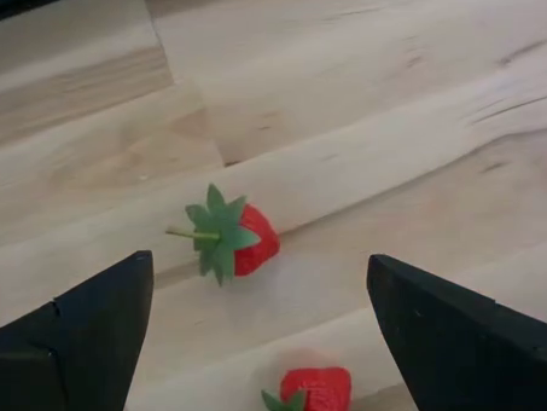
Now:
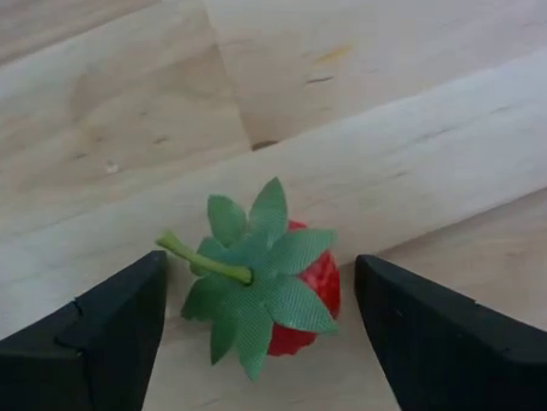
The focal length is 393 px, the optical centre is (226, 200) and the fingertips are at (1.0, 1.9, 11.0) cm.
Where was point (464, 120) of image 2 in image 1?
[345, 150]
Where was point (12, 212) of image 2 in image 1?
[81, 202]
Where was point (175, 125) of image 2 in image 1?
[181, 152]
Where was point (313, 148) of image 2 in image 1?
[261, 164]
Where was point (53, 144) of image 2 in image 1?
[108, 163]
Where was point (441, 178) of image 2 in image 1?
[334, 181]
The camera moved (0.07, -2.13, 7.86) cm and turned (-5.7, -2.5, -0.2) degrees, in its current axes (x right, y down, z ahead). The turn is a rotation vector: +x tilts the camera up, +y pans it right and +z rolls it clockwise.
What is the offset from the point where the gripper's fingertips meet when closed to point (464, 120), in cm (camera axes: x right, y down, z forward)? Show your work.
In image 1: (345, 150)
Lens distortion: small
Without the rotation = (345, 150) rotated by (5.7, 2.5, 0.2) degrees = (367, 109)
Disparity in x = 367 - 464 = -97 px
Pixels from centre = 367 - 226 = 141 px
Depth = (focal length × move right - pixels from centre × move ahead) / disparity = (393 × 0.07 - 141 × 7.86) / (-97) = (27.51 - 1108.26) / (-97) = -1080.75 / (-97) = 11.1 cm
Right of the camera = (x - centre x) × depth / focal length = (464 - 226) × 11.1 / 393 = 6.7 cm
Down from the camera = (y - centre y) × depth / focal length = (120 - 200) × 11.1 / 393 = -2.3 cm
From the fingertips = (right, down, depth) - fingertips = (6.7, -2.3, 11.1) - (1.0, 1.9, 11.0) = (5.7, -4.2, 0.1) cm
Between the fingers? no
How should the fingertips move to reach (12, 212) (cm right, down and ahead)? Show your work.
In image 1: (81, 202)
Lens distortion: small
Without the rotation = (81, 202) rotated by (5.7, 2.5, 0.2) degrees = (100, 163)
Disparity in x = 100 - 12 = 88 px
Pixels from centre = 100 - 226 = -126 px
Depth = (focal length × move right - pixels from centre × move ahead) / disparity = (393 × 0.07 - (-126) × 7.86) / 88 = (27.51 - (-990.36)) / 88 = 1017.87 / 88 = 11.6 cm
Right of the camera = (x - centre x) × depth / focal length = (12 - 226) × 11.6 / 393 = -6.3 cm
Down from the camera = (y - centre y) × depth / focal length = (212 - 200) × 11.6 / 393 = 0.4 cm
From the fingertips = (right, down, depth) - fingertips = (-6.3, 0.4, 11.6) - (1.0, 1.9, 11.0) = (-7.3, -1.5, 0.6) cm
Between the fingers? no
